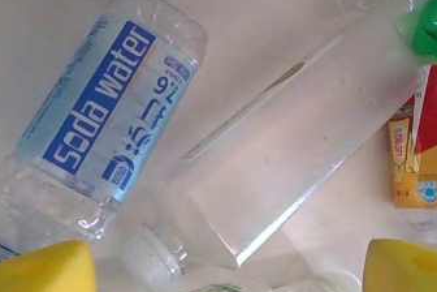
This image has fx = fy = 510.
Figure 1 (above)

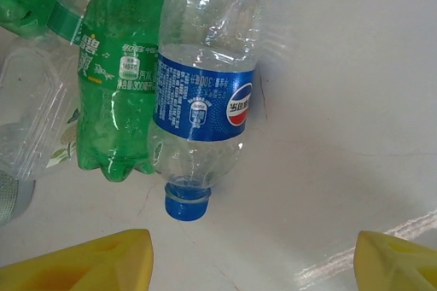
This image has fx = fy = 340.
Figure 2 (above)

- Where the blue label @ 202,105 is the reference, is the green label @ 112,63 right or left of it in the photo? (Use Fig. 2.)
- left
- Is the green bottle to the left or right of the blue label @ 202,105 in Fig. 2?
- left
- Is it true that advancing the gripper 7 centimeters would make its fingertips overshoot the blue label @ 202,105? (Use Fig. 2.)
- no
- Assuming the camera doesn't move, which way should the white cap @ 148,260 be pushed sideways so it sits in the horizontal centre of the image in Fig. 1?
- right
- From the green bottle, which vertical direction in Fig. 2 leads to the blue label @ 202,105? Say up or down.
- down
